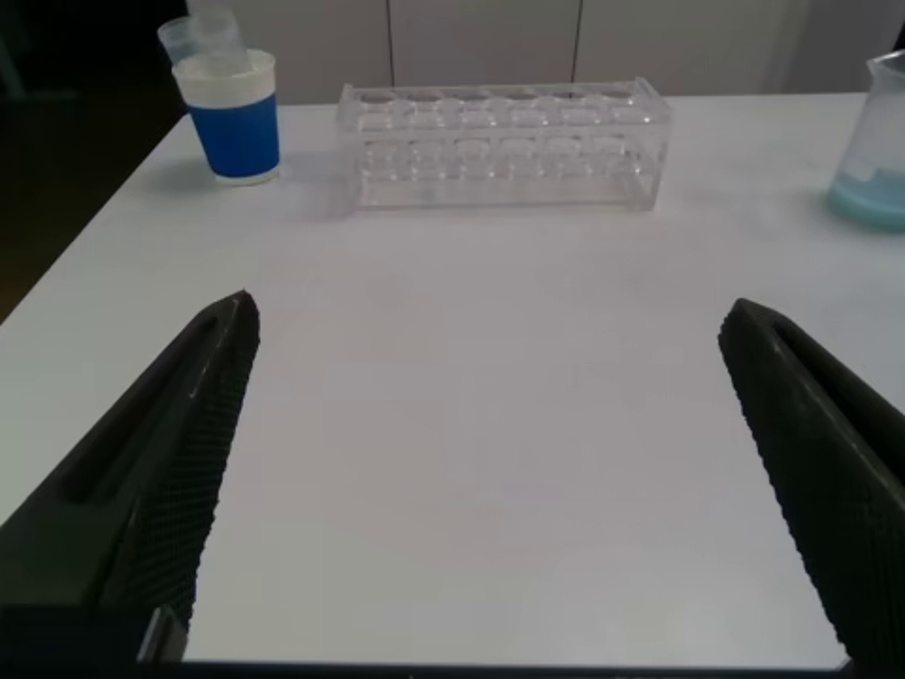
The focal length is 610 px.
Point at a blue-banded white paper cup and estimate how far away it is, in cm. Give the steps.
Location: (227, 95)
Edges: (224, 71), (235, 184)
Apparent size = sqrt((235 - 224)^2 + (184 - 71)^2) = 114 px
Physical size: about 8.9 cm
Depth = focal length * physical size / apparent size = 610 * 8.9 / 114 = 47.6 cm
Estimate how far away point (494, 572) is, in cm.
24.2
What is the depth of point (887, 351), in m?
0.336
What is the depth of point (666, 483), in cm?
27.2
